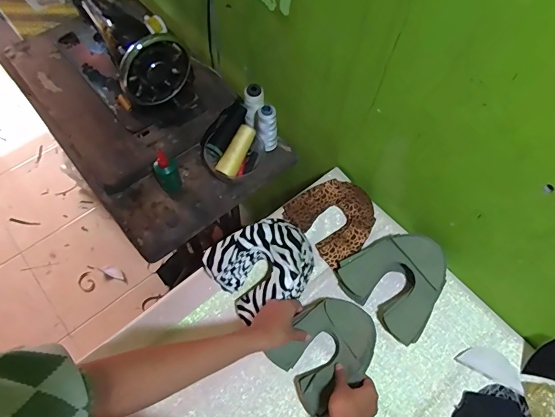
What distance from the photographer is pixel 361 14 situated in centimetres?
54.3

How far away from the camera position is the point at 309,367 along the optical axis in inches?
24.67

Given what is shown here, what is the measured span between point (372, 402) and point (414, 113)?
430 millimetres

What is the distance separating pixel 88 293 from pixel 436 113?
135.6 centimetres

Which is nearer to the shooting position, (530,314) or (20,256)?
(530,314)

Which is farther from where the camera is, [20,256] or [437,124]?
[20,256]

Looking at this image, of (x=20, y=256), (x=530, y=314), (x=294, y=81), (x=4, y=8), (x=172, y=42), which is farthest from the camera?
(x=20, y=256)

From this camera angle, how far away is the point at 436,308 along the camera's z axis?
0.67 m

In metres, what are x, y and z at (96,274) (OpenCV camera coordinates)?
(-0.693, 0.253, 1.429)

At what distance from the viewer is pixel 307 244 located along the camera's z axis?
2.218 feet

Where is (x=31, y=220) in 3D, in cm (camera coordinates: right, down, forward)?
(-100.6, 4.9, 153.7)

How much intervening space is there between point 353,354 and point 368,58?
47.0 centimetres

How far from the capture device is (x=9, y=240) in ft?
4.87

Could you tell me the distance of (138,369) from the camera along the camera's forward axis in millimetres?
405

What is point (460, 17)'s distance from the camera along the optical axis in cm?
42.2

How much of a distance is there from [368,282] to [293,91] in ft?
1.44

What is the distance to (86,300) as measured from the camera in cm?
139.3

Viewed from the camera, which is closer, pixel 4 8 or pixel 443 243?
pixel 443 243

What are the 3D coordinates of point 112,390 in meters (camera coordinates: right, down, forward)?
(-0.167, 0.185, 0.376)

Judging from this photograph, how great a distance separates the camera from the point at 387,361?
632 mm

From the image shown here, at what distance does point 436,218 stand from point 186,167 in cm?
51.0

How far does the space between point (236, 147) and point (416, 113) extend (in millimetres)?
351

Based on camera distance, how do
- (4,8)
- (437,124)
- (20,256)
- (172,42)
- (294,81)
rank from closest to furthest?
(437,124) → (172,42) → (294,81) → (4,8) → (20,256)
